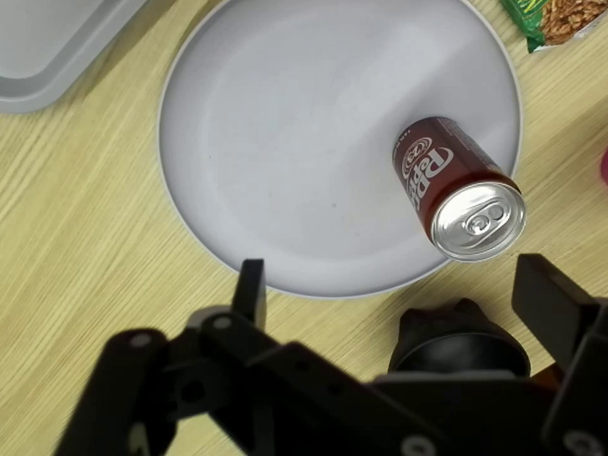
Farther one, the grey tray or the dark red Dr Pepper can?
the grey tray
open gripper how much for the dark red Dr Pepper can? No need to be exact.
2 inches
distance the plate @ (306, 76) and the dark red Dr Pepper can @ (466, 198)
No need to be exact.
6 inches
